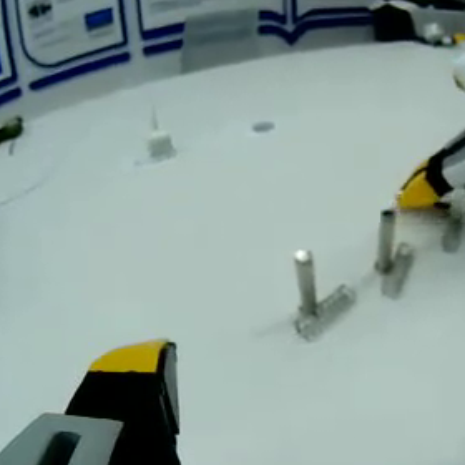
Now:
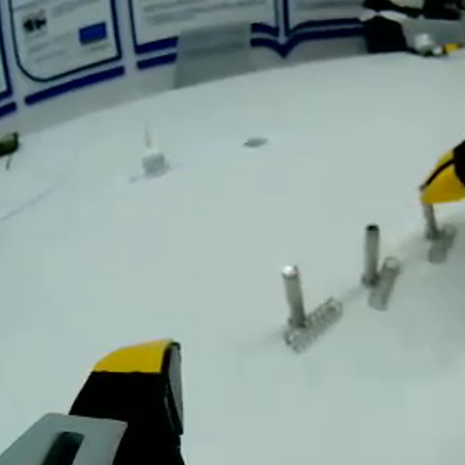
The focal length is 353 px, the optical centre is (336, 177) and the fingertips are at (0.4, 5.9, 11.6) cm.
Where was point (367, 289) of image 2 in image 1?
[381, 277]
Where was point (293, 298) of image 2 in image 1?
[304, 284]
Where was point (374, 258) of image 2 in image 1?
[388, 244]
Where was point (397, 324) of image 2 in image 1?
[409, 314]
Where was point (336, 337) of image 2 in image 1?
[347, 327]
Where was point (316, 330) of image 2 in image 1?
[327, 319]
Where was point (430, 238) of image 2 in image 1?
[444, 225]
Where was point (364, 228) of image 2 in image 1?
[379, 213]
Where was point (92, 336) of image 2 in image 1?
[94, 325]
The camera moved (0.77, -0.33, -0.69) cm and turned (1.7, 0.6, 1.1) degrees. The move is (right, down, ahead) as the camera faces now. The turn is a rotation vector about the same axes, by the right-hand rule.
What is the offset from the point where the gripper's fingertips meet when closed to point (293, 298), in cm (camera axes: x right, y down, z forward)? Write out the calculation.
Same point in image 1: (304, 284)
Lens distortion: small
Without the rotation = (304, 284) rotated by (-1.7, -0.6, -1.1) degrees = (302, 296)
Disparity in x = 302 - 293 = 9 px, too small to triangulate
Depth by eye ≈ 24.0 cm
Right of the camera ≈ -3.1 cm
Down from the camera ≈ 8.6 cm
From the fingertips = (right, down, depth) - fingertips = (-3.1, 8.6, 24.0) - (0.4, 5.9, 11.6) = (-3.5, 2.7, 12.4) cm
Is that point where the fingertips would close? no
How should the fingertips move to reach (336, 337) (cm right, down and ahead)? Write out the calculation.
Same point in image 1: (347, 327)
Lens distortion: too large to triangulate
Depth by eye ≈ 24.7 cm
Right of the camera ≈ 0.0 cm
Down from the camera ≈ 12.1 cm
From the fingertips = (right, down, depth) - fingertips = (0.0, 12.1, 24.7) - (0.4, 5.9, 11.6) = (-0.4, 6.2, 13.1) cm
Is that point where the fingertips would close? no
